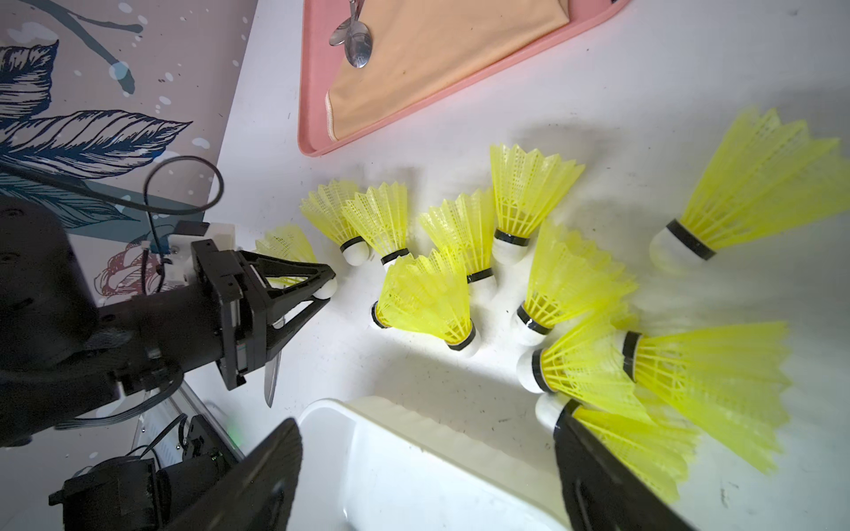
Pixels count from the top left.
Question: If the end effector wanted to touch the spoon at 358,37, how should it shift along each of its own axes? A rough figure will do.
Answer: 8cm left, 15cm up, 35cm forward

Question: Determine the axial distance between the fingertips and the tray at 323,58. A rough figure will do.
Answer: 40cm

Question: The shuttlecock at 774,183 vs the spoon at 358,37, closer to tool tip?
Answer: the shuttlecock

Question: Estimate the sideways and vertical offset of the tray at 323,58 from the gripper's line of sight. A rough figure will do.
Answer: 13cm left, 14cm up

